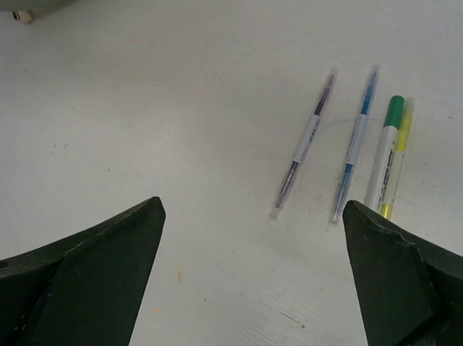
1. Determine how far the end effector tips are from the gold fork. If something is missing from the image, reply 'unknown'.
unknown
